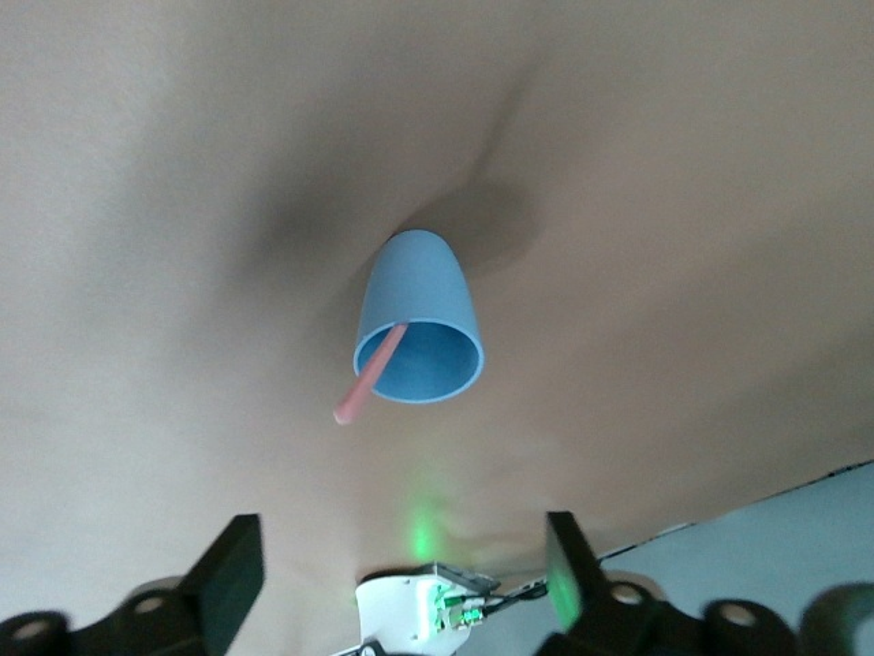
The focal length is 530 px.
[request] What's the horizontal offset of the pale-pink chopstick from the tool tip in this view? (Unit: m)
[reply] left 0.035
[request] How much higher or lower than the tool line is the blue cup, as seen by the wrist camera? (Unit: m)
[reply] up 0.067
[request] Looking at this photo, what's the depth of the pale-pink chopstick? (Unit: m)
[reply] 0.276
